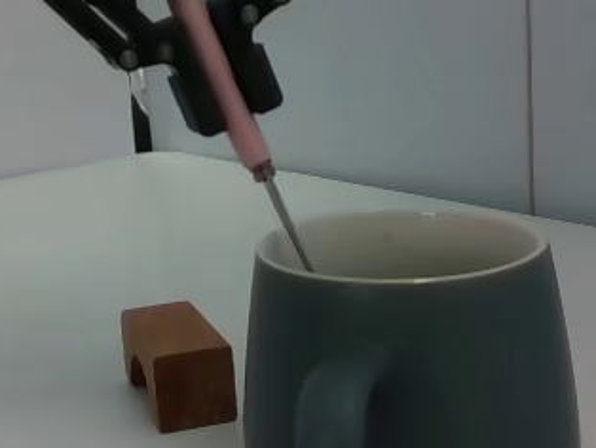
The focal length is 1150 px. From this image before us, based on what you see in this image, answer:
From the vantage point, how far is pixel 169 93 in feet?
3.347

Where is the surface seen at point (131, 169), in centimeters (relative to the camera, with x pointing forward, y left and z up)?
(94.5, 13.8, 4.5)

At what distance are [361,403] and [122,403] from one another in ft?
0.682

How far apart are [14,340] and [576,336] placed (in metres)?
0.250

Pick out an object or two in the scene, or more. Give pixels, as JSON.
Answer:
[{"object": "pink spoon", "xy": [236, 111]}]

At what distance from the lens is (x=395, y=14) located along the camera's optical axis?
2.489ft

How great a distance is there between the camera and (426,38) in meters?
0.742

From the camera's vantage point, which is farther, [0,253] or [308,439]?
[0,253]

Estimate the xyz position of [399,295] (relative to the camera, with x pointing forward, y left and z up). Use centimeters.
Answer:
(27.2, -2.4, -1.7)

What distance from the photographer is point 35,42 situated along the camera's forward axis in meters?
0.939

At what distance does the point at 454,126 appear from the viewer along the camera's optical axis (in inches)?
29.20

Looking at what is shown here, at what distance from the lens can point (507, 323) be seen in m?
0.278

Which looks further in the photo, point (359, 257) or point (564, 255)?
point (564, 255)

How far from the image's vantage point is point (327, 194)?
2.644 feet

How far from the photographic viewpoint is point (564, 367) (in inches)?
11.75

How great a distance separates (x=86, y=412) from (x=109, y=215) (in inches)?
13.96

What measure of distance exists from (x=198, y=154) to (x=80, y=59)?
0.131 meters
